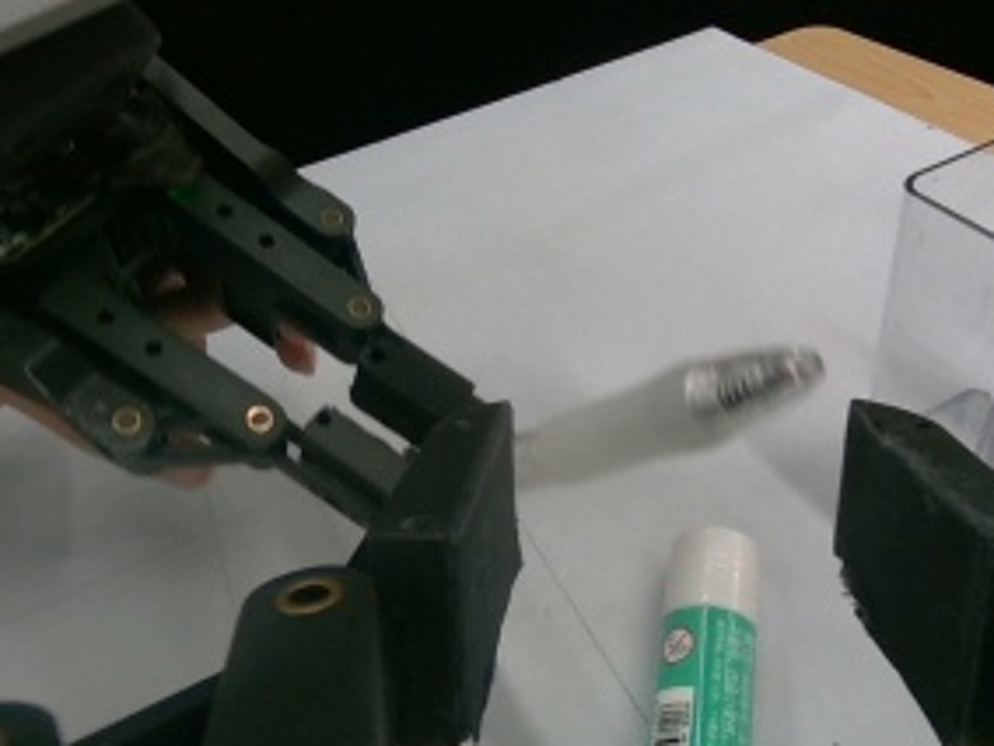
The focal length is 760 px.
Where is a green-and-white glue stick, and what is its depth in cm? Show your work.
Location: (687, 698)
Endpoints: (656, 682), (754, 691)
Span in the image = sqrt((754 - 656)^2 + (691 - 682)^2) = 98 px
Physical span ≈ 2.4 cm
Distance from the camera = focal length * physical span / span in the image = 760 * 2.4 / 98 = 18.6 cm
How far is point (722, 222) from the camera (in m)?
0.361
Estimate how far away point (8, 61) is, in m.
0.128
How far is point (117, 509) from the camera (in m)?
0.275
